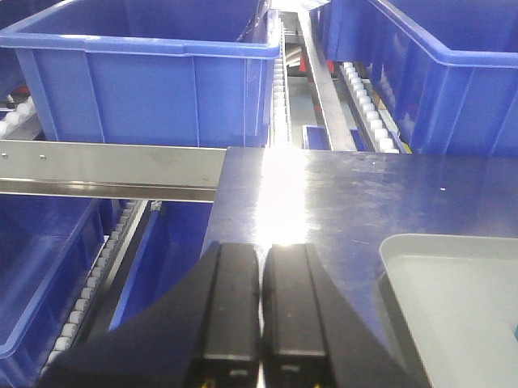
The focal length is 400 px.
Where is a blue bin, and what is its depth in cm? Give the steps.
Position in the image: (139, 72)
Edge pixels: (24, 73), (272, 73)
Apparent size = 272 - 24 = 248 px
True size: about 31.8 cm
Depth = focal length * true size / apparent size = 400 * 31.8 / 248 = 51.3 cm
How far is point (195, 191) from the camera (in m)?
0.611
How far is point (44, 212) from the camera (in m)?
1.154
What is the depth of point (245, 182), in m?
0.459
